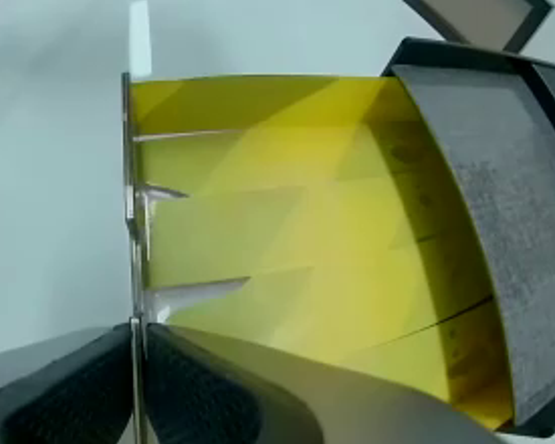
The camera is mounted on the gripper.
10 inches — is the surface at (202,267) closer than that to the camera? Yes
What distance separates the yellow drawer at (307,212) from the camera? It's roughly 7.2 inches from the lens.
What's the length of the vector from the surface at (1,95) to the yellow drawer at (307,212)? Close to 9.9 inches.
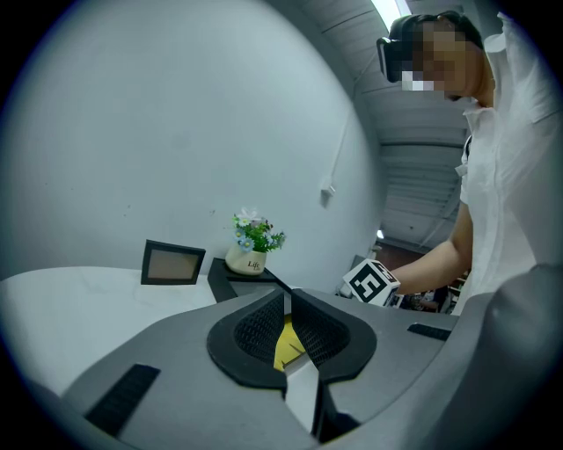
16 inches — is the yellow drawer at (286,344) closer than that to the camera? Yes
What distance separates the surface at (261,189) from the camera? It's roughly 19.6 inches from the lens.
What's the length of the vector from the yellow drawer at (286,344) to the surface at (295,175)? Close to 24.0 inches.
